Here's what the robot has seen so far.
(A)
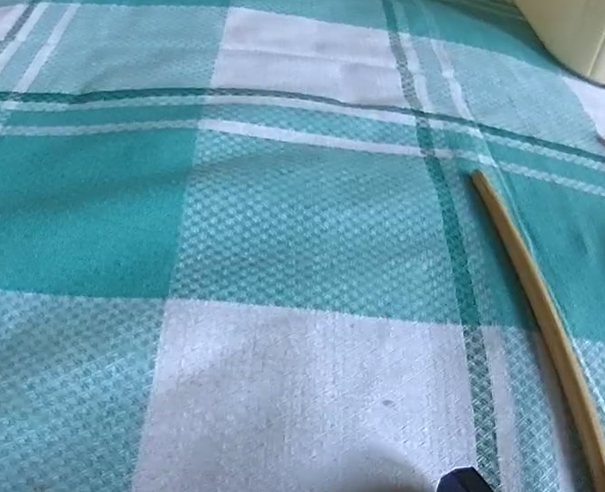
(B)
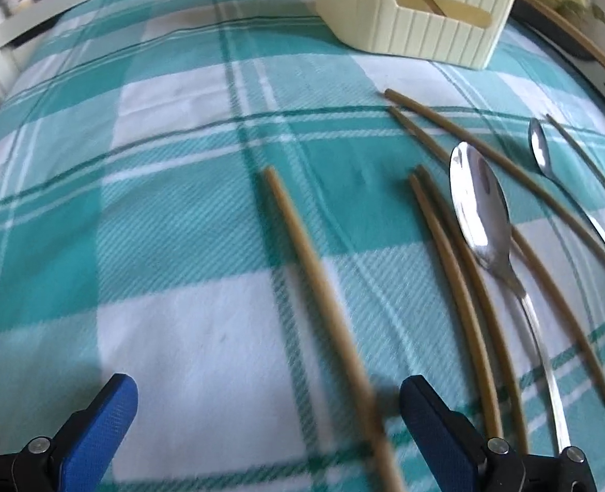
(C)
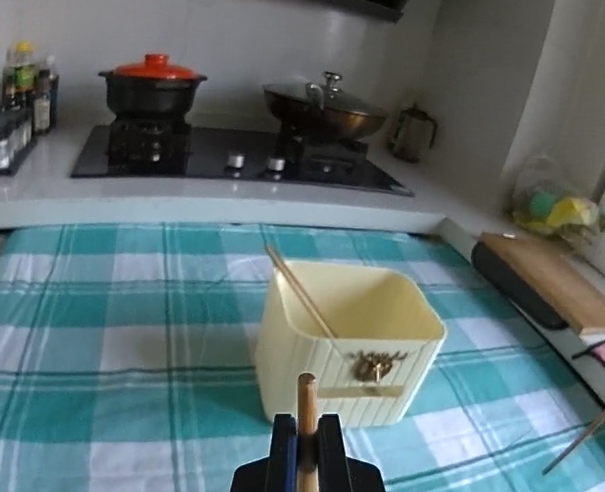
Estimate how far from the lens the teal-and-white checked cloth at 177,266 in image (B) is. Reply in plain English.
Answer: The picture puts the teal-and-white checked cloth at 177,266 in image (B) at a depth of 0.127 m.
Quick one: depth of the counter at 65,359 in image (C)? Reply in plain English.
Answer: From the lens, the counter at 65,359 in image (C) is about 0.409 m away.
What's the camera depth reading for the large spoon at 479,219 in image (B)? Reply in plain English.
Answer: The camera is separated from the large spoon at 479,219 in image (B) by 0.138 m.
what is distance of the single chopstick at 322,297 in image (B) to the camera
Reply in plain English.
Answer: Along the camera's viewing axis, the single chopstick at 322,297 in image (B) is 0.124 m out.
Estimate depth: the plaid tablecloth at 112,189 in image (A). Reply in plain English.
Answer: The picture puts the plaid tablecloth at 112,189 in image (A) at a depth of 0.157 m.
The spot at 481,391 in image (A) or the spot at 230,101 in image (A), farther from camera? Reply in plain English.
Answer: Of the spot at 481,391 in image (A) and the spot at 230,101 in image (A), the one sitting further away is the spot at 230,101 in image (A).
